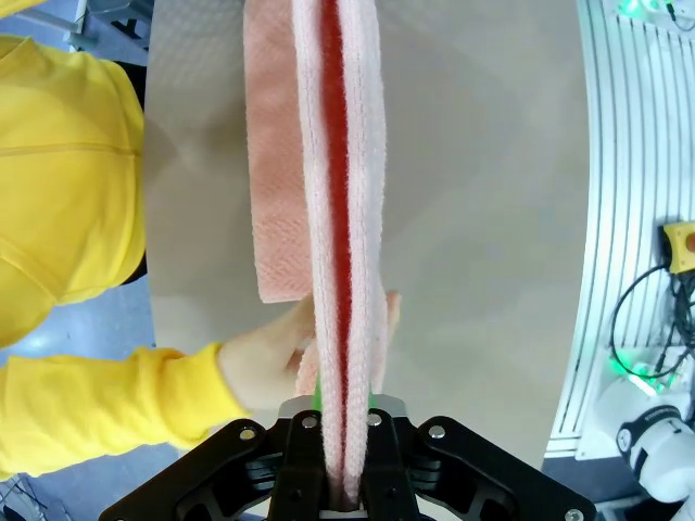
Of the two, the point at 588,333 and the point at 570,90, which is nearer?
the point at 570,90

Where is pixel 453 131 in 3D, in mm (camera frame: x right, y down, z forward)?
(125, -158, 433)

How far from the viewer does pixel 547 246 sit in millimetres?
440

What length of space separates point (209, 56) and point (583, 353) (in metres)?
0.76

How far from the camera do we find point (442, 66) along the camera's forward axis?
41.9 cm

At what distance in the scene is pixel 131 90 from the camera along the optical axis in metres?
0.49

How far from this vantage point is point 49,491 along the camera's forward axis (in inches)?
82.37

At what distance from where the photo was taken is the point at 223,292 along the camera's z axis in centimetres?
51.9

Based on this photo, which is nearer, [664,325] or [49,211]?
[49,211]

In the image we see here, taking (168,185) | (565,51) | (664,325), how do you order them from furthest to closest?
(664,325)
(168,185)
(565,51)

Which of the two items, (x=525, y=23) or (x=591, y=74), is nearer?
(x=525, y=23)

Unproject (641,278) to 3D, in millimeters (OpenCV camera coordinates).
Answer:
(510, 20, 549)

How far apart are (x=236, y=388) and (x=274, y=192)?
245mm

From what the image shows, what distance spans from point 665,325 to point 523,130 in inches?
19.23

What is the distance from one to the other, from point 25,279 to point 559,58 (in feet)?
2.23

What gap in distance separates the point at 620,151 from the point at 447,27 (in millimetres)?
362

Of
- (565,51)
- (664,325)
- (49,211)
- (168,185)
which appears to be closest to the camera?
(49,211)

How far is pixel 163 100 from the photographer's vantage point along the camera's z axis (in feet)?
1.58

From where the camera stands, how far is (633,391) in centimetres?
52.9

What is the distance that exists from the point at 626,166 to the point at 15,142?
33.22 inches

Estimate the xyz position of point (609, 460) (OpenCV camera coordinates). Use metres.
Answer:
(1.271, 0.938, 1.438)

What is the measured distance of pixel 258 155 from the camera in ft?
1.49

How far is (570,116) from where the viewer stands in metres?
0.40
